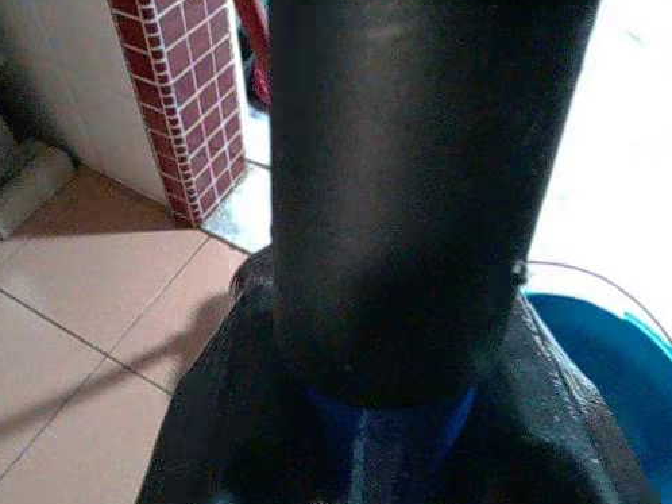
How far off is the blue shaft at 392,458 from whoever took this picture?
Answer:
About 6.2 centimetres.
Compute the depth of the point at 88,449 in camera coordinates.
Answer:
About 78.6 centimetres.
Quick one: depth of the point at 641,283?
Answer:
About 95.8 centimetres.
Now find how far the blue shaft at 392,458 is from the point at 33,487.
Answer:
About 87.2 centimetres.
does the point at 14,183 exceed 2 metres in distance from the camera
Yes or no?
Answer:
No.
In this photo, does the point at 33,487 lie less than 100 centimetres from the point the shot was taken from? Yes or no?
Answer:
Yes.
